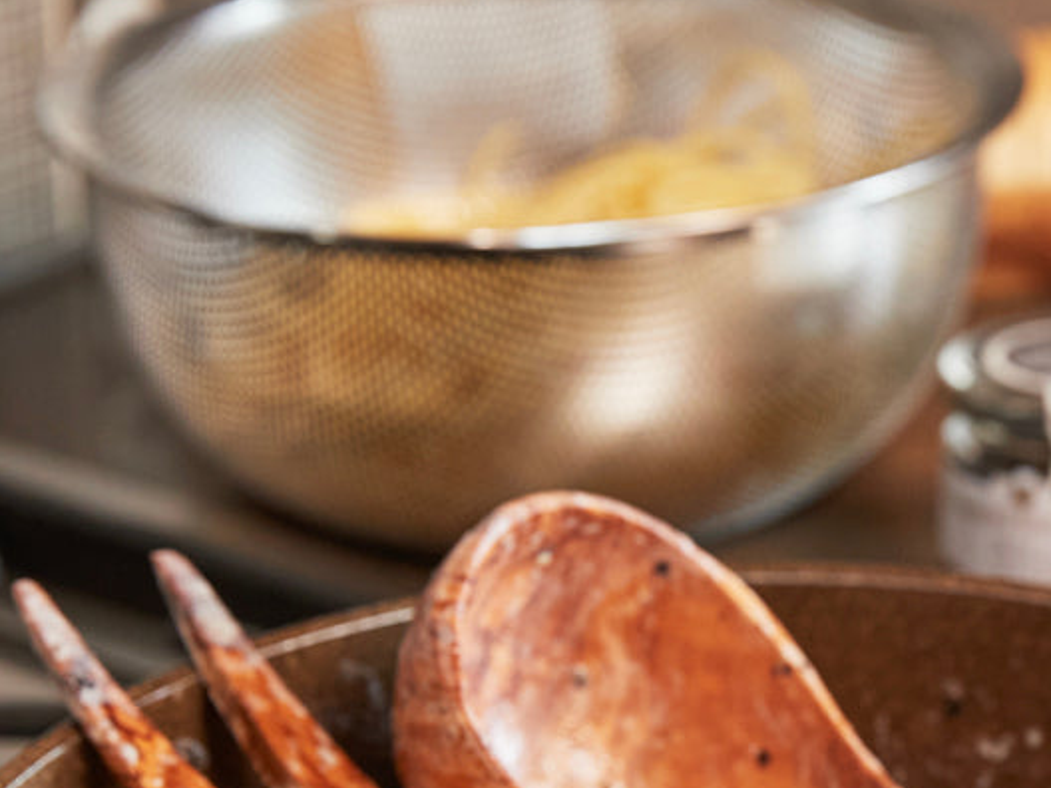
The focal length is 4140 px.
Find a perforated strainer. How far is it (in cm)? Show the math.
Location: (554, 305)
Endpoints: (102, 243), (976, 205)
Size in the image = √((976 - 102)² + (243 - 205)²) = 875 px
True size ≈ 19.7 cm
Distance = focal length × true size / size in the image = 4140 × 19.7 / 875 = 93.2 cm
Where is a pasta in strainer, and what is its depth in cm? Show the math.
Location: (633, 172)
Endpoints: (353, 227), (813, 126)
Size in the image = √((813 - 353)² + (227 - 126)²) = 471 px
True size ≈ 11.9 cm
Distance = focal length × true size / size in the image = 4140 × 11.9 / 471 = 104.6 cm
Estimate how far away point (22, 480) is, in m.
1.00
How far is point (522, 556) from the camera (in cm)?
75.5
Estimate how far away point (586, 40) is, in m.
1.08
